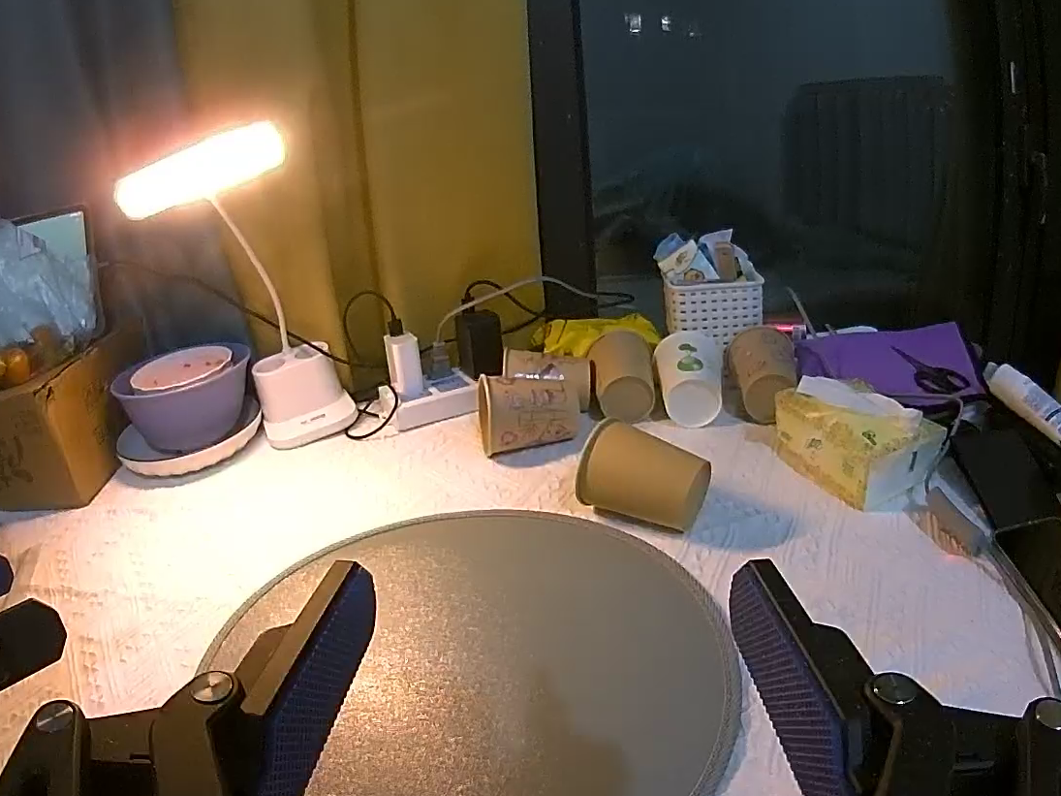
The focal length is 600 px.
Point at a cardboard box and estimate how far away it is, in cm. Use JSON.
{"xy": [56, 458], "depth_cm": 43.4}
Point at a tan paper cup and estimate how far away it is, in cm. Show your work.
Location: (638, 475)
Edge pixels: (580, 456), (703, 497)
Span in pixels = sqrt((703 - 580)^2 + (497 - 456)^2) = 130 px
Physical span: about 9.1 cm
Distance from the camera = focal length * physical span / span in pixels = 600 * 9.1 / 130 = 42.0 cm
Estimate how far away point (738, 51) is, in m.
0.763
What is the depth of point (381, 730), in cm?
26.6
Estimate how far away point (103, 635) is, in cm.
31.7
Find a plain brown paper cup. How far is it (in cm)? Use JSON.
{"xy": [762, 353], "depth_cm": 55.1}
